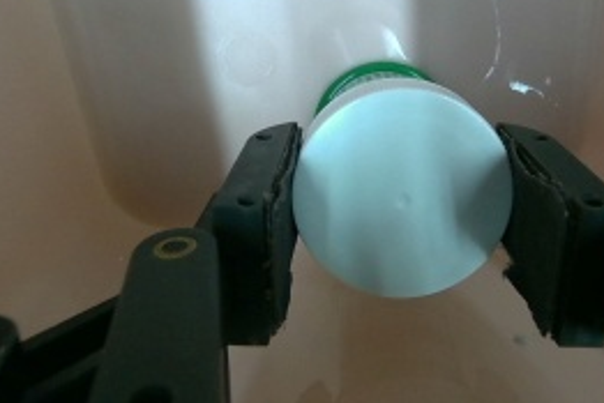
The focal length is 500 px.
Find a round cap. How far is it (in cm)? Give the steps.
Location: (402, 173)
Edge pixels: (402, 79), (402, 295)
Span in pixels = 295 − 79 = 216 px
Real span ≈ 3.9 cm
Distance = focal length × real span / span in pixels = 500 × 3.9 / 216 = 9.0 cm
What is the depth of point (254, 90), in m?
0.136
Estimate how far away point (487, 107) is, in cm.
14.2
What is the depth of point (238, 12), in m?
0.130
